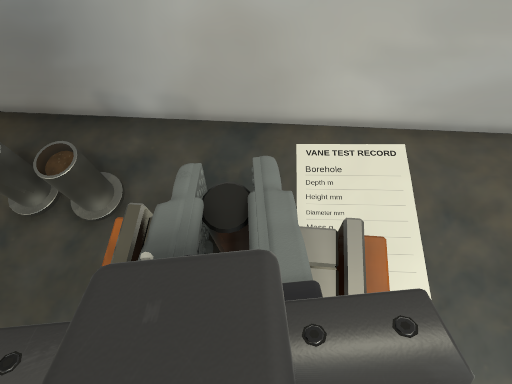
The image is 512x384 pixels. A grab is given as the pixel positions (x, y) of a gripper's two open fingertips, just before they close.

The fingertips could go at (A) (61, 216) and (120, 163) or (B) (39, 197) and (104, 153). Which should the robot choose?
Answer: B

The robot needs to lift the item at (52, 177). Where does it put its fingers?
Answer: [[49, 196], [96, 154]]

